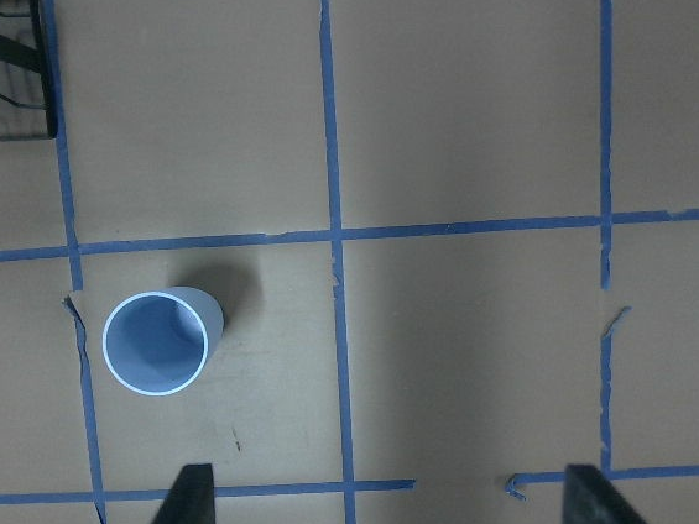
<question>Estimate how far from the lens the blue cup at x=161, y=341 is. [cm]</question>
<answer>About 50.8 cm from the camera.</answer>
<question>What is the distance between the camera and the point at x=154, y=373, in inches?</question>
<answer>It's about 18.5 in away.</answer>
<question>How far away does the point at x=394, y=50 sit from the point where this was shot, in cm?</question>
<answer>It's about 50.3 cm away.</answer>
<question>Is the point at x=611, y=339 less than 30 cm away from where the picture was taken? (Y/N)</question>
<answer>N</answer>
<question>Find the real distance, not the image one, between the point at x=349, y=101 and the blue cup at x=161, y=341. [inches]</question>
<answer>10.7 in or so.</answer>
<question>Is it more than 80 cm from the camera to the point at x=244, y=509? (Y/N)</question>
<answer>N</answer>
